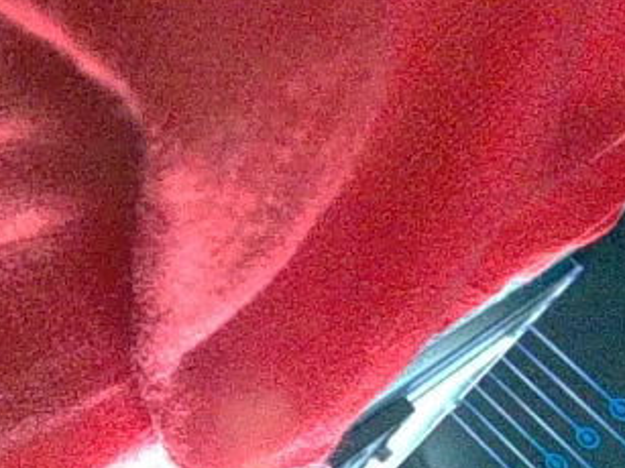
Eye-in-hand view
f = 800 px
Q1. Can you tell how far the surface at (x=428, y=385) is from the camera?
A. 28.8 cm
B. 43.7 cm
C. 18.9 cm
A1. B

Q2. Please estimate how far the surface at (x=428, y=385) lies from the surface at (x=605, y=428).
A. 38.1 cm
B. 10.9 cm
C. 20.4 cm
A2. C

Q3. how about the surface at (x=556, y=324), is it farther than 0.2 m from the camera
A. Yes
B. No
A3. A

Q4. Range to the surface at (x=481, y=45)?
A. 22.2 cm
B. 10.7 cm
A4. B

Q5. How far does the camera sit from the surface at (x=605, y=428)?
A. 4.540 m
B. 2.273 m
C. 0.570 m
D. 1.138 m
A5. C

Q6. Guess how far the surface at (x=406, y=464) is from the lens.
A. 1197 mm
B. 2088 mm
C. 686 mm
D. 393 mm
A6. C

